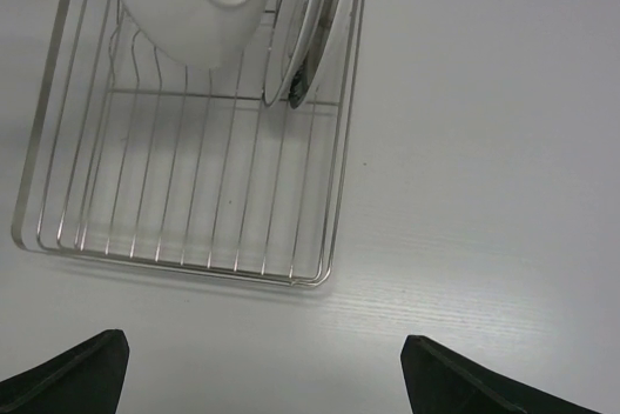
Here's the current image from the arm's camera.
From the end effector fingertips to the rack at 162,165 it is 43.7 centimetres.
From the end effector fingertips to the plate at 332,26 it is 31.5 centimetres.
